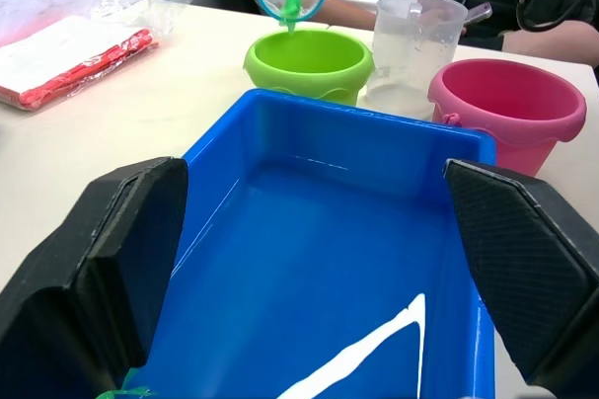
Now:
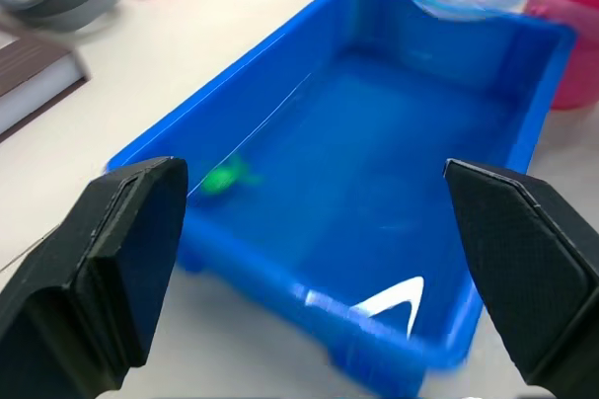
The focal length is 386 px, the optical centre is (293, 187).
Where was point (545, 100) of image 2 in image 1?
hidden
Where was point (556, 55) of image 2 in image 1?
hidden
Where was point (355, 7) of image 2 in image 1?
[263, 121]
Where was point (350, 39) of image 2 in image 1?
[262, 154]
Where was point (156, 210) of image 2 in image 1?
on the gripper
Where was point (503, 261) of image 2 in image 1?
on the gripper
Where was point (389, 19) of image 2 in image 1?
[300, 132]
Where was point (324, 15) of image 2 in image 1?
[227, 136]
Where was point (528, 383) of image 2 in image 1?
on the gripper
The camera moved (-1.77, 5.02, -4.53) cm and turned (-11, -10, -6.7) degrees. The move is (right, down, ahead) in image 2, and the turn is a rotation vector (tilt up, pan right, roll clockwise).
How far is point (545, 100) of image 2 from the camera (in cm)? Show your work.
In image 1: hidden, so can't triangulate
Estimated depth ≈ 24.1 cm
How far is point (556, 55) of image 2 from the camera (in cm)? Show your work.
In image 1: hidden, so can't triangulate
Estimated depth ≈ 27.1 cm
